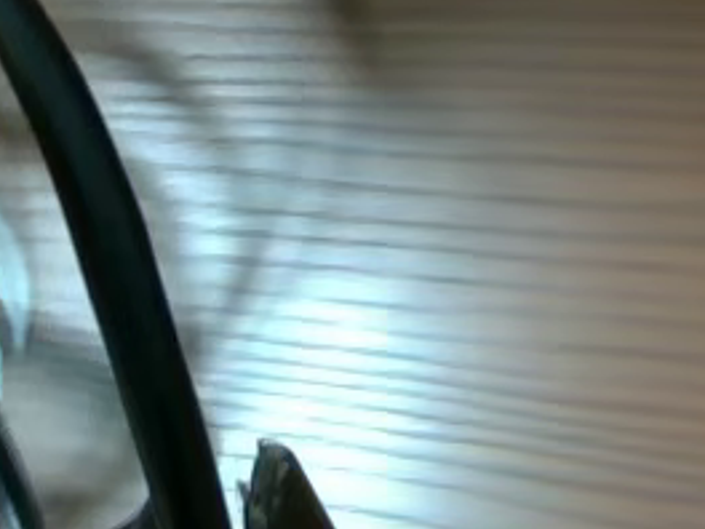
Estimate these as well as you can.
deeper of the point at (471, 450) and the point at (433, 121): the point at (471, 450)
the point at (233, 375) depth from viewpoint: 16.0 centimeters
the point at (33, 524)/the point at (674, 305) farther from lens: the point at (33, 524)
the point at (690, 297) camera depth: 14.7 centimeters
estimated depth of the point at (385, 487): 16.9 centimeters
